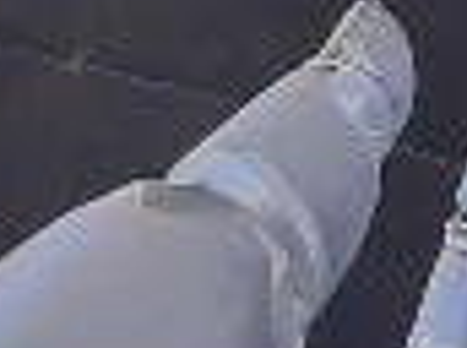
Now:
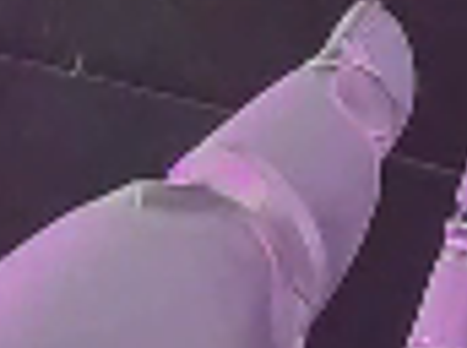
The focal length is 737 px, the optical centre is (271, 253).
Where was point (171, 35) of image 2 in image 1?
[173, 28]
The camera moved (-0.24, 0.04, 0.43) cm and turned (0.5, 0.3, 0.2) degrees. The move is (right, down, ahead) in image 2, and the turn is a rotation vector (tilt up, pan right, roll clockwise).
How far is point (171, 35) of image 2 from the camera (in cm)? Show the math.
Same point in image 1: (173, 28)
Lens distortion: too large to triangulate
Depth: about 95.8 cm
